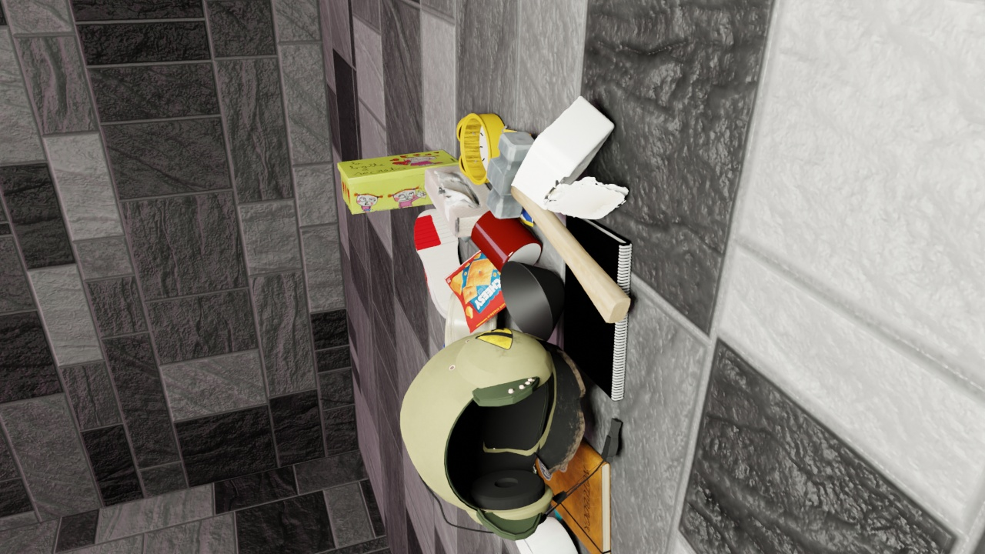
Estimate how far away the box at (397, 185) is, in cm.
137.7
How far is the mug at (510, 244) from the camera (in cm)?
106.2
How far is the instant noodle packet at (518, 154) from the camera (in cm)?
105.3
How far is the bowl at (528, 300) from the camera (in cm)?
99.5
